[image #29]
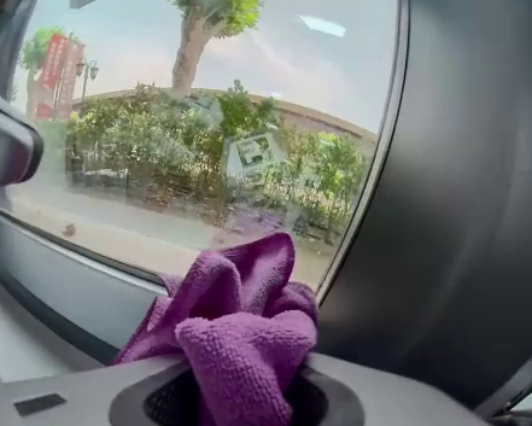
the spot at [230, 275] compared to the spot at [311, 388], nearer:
spot at [311, 388]
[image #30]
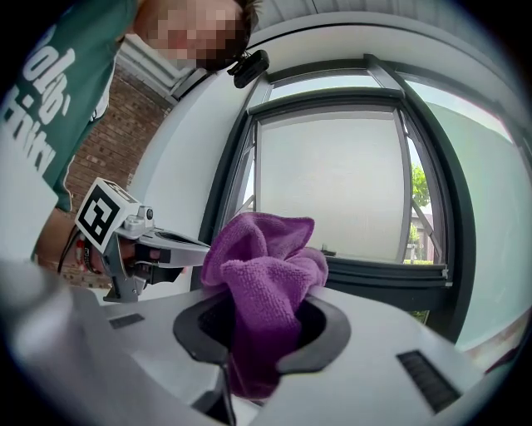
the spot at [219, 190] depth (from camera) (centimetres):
52.5
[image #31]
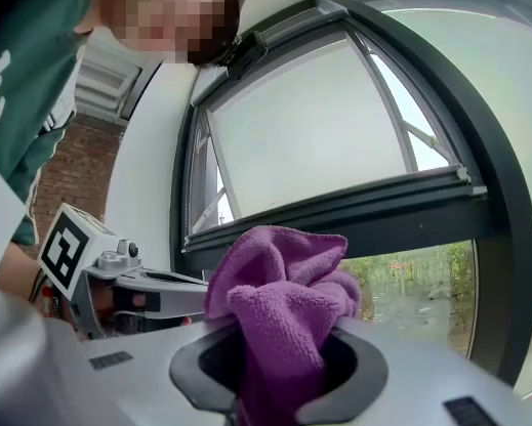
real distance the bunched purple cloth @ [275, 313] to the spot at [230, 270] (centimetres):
3.7
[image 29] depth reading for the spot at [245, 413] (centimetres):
4.1
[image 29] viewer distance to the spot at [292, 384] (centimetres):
5.5
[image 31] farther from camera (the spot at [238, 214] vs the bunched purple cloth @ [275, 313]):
spot at [238, 214]
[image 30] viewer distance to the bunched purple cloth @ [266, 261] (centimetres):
7.7
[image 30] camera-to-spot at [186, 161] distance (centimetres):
40.7
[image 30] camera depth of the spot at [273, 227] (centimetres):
10.1
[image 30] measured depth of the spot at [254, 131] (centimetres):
64.6
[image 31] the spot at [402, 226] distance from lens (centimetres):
20.1
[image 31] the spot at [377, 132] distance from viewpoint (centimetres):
43.0
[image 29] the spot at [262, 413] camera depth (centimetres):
4.0
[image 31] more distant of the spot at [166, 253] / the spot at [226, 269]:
spot at [166, 253]
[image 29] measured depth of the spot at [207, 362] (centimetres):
4.8
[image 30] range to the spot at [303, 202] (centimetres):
60.8
